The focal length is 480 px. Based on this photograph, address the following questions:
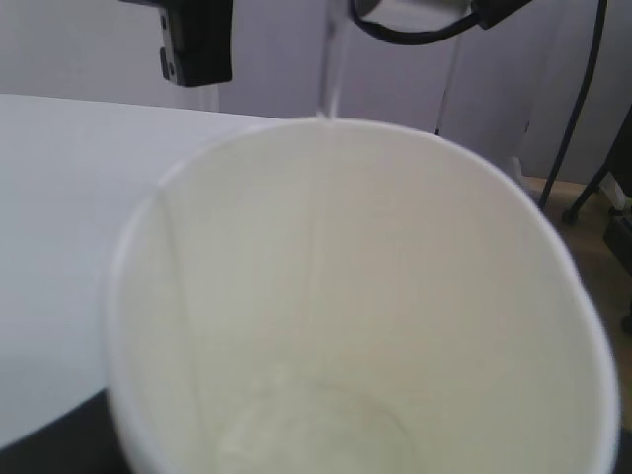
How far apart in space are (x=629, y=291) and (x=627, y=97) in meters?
0.72

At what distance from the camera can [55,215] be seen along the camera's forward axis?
1.307 feet

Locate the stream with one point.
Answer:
(332, 84)

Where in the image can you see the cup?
(346, 296)

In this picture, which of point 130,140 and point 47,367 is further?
point 130,140

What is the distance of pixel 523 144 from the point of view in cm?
183.6

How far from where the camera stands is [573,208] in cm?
184.1

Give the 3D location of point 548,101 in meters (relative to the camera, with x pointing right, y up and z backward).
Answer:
(0.824, 0.424, -1.737)

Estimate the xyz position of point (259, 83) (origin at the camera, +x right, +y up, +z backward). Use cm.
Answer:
(-18.2, 44.0, -155.9)

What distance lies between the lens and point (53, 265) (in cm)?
34.8

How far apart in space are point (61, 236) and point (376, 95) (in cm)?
138.7

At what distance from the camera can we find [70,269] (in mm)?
346

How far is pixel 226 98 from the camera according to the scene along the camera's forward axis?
1.58 metres

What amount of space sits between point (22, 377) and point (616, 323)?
5.095 feet

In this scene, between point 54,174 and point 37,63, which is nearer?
point 54,174

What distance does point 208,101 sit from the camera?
4.731 feet

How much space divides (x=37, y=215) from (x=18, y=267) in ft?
0.21

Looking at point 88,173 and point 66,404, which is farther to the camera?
point 88,173

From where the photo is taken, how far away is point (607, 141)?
1869 millimetres
